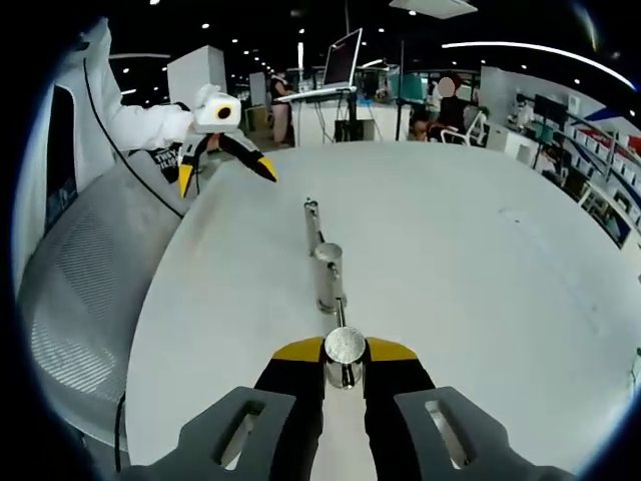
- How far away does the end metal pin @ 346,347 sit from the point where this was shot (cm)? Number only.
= 10.0
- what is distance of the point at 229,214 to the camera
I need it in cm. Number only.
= 31.2
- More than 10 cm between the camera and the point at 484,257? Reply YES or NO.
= YES
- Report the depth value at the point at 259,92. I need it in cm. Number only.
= 374.2
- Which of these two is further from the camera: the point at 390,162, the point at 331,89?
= point at 331,89
